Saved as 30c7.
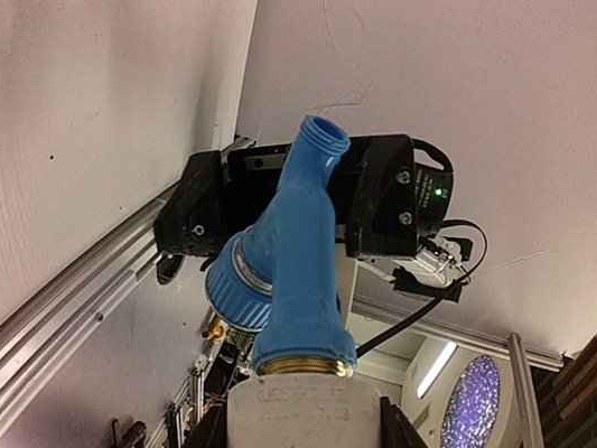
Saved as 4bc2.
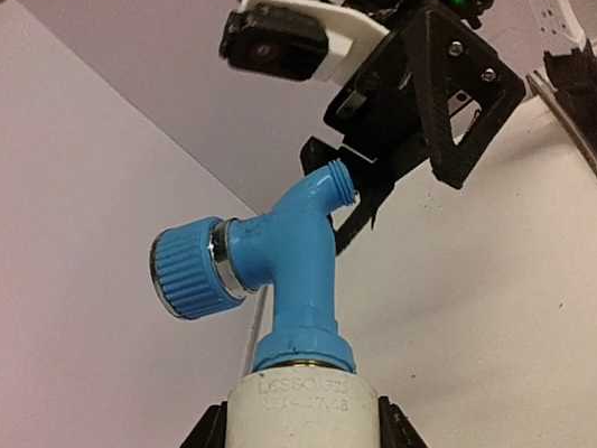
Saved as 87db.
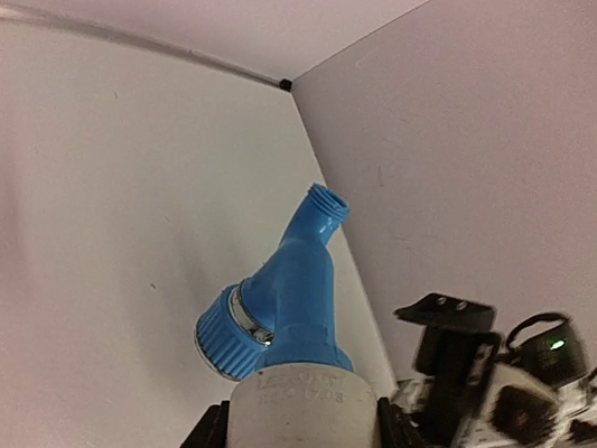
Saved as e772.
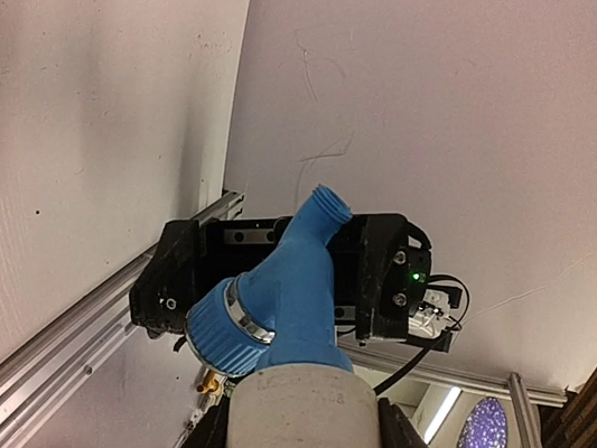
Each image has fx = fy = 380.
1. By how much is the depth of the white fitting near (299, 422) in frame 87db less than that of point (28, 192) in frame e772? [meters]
0.212
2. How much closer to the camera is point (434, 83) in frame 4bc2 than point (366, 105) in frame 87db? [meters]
0.657
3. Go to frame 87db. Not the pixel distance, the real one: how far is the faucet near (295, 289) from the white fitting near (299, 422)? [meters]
0.051
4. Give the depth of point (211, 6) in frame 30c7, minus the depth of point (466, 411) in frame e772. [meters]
-2.796
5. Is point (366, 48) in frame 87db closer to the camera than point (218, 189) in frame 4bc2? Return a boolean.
true
